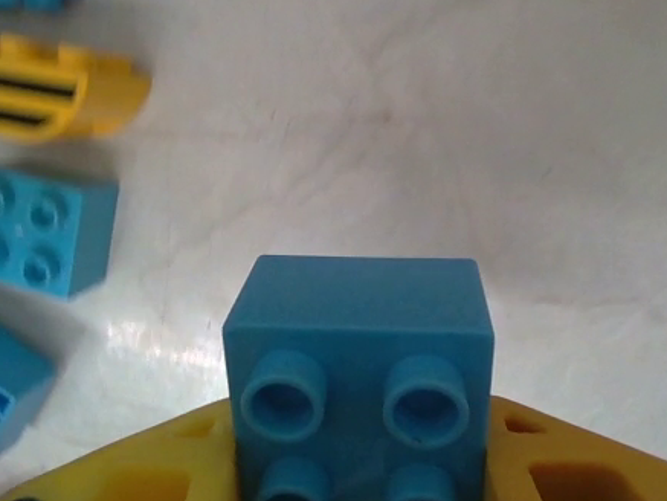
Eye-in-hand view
Query: What is the depth value of pixel x=3, y=350 (cm)?
Result: 18.5 centimetres
Query: What is the depth value of pixel x=618, y=12 (cm)?
Result: 14.3 centimetres
Query: What is the depth value of pixel x=608, y=344 (cm)?
Result: 16.2 centimetres
Query: What is the depth value of pixel x=614, y=300 (cm)?
Result: 15.9 centimetres
Query: What is the depth value of pixel x=263, y=355 (cm)?
Result: 7.1 centimetres
Query: What is the depth value of pixel x=586, y=217 (cm)?
Result: 15.6 centimetres
